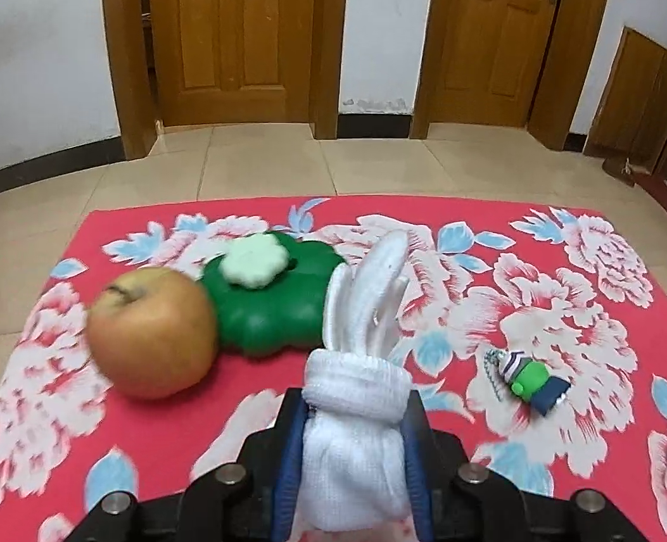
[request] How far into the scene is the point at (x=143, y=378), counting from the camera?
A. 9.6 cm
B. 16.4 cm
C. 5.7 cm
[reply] B.
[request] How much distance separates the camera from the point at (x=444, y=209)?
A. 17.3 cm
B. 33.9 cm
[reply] B.
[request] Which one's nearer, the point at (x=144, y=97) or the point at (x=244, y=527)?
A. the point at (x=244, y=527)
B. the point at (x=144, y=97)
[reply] A.
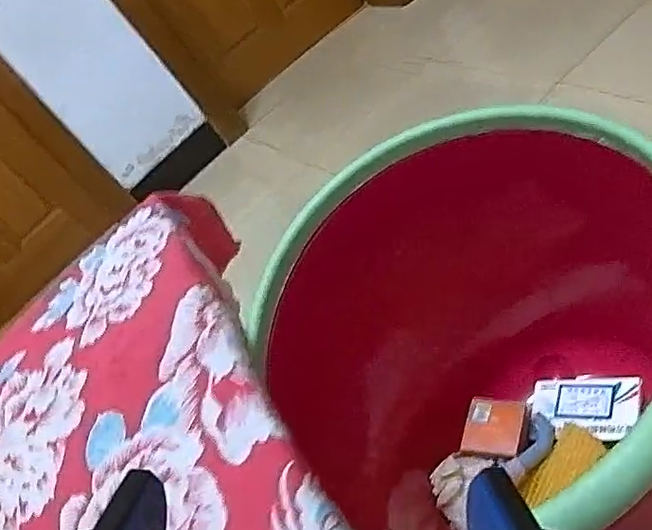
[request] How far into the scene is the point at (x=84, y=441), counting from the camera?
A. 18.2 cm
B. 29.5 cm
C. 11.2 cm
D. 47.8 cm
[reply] B.
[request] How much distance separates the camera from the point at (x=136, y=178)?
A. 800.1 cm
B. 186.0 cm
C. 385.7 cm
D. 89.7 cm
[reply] B.
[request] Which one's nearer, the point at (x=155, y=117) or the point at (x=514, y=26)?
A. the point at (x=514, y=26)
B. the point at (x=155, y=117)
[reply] A.
